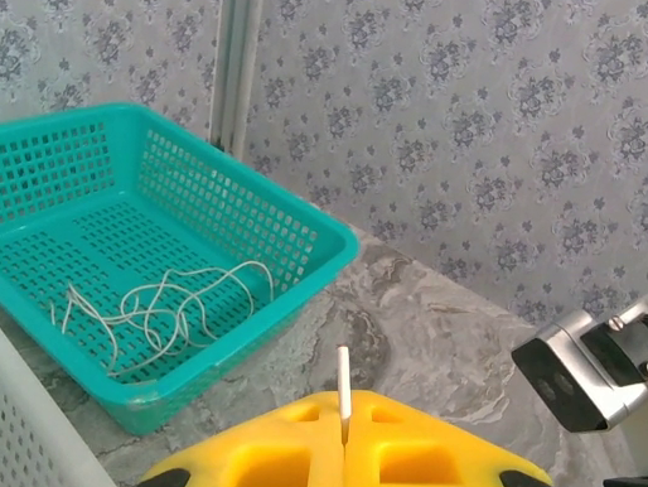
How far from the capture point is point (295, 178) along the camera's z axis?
78.5 centimetres

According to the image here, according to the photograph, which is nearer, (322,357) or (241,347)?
(241,347)

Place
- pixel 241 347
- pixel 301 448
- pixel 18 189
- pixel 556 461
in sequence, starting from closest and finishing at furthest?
pixel 301 448 < pixel 241 347 < pixel 556 461 < pixel 18 189

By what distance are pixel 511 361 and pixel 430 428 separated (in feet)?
1.63

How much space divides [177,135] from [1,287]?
27.1 cm

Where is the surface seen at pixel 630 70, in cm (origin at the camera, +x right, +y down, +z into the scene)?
(31.1, -17.5, 48.4)

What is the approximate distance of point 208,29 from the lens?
68.6 cm

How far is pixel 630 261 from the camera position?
0.56 meters

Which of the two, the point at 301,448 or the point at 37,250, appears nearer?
the point at 301,448

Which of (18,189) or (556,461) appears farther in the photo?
(18,189)

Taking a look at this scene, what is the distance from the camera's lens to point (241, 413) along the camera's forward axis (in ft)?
1.35

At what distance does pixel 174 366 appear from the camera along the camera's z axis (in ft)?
1.41

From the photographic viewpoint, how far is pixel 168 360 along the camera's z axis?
43.4 centimetres

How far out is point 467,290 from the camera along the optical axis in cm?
60.7

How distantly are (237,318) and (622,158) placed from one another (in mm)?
441

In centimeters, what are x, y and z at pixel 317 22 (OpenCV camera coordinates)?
(-0.9, -29.6, 65.4)

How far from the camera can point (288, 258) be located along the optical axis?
0.50 metres

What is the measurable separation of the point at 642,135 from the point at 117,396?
0.54 metres

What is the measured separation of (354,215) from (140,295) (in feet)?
1.18

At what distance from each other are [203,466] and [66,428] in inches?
9.51

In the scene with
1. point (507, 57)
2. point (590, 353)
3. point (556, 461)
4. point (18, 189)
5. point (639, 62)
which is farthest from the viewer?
point (507, 57)

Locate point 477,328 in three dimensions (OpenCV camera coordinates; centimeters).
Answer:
(17.3, 9.6, 55.7)

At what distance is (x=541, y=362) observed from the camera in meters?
0.19
